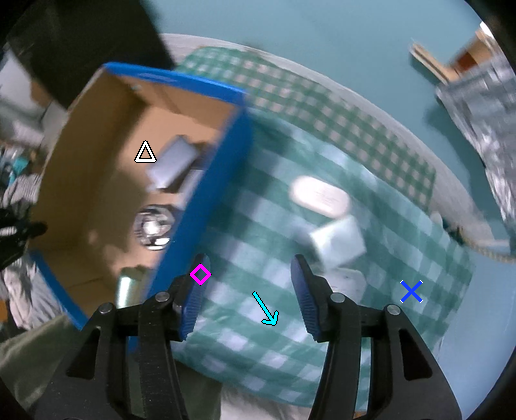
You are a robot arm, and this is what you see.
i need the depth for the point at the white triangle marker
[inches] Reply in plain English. The camera is 10.3in from the point at the white triangle marker.
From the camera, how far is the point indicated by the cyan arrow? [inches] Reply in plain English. The camera is 9.2in from the point indicated by the cyan arrow.
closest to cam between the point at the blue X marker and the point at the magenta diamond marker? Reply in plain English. The point at the magenta diamond marker is closer to the camera.
